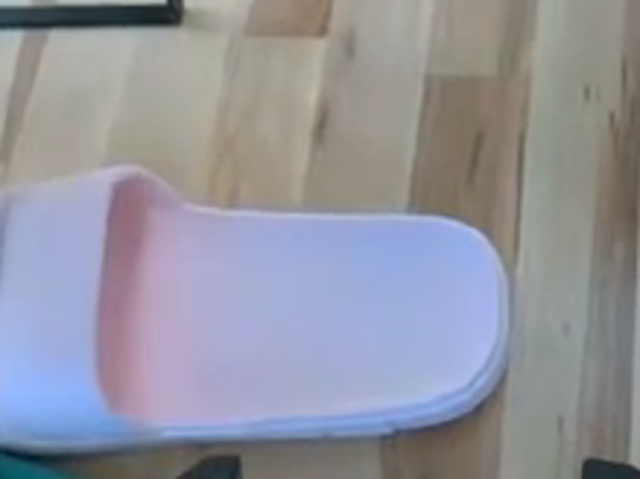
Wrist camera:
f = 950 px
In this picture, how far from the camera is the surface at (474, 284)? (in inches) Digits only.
14.6

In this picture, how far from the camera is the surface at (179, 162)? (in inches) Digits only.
16.7

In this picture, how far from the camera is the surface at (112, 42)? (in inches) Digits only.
18.1

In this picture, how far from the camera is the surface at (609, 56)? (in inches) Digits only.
16.0

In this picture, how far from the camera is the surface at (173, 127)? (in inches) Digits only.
17.0

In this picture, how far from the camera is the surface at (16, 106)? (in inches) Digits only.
17.9

